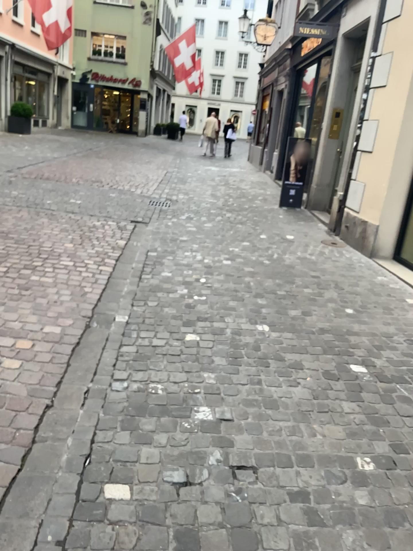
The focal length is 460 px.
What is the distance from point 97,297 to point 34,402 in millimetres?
1392

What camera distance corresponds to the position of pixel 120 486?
70.0 inches

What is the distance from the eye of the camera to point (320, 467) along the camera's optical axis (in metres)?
1.98

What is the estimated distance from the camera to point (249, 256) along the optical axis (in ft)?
16.1

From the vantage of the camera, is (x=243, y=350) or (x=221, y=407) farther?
(x=243, y=350)

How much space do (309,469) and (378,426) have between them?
550mm

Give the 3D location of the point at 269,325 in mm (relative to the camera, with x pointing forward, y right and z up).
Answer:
(3393, 464, -408)

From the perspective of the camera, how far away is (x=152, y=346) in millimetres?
2920

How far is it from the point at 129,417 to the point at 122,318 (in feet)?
3.77

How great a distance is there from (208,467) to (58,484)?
1.95ft

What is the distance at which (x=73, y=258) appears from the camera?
4238mm

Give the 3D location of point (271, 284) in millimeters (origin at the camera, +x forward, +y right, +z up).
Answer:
(4254, 602, -135)

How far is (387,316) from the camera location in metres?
3.80

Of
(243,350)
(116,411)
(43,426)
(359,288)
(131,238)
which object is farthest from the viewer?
(131,238)

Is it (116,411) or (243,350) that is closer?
(116,411)

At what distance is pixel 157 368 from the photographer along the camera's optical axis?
2.67m

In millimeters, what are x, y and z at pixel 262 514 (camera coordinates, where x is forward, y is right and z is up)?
(1700, 209, -902)

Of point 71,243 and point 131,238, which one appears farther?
point 131,238

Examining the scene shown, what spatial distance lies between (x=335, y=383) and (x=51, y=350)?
1.67 meters

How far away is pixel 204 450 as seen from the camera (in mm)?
2023

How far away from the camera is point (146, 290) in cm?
379

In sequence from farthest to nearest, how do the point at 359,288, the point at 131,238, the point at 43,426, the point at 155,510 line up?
the point at 131,238 > the point at 359,288 > the point at 43,426 > the point at 155,510

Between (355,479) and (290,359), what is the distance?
104 centimetres
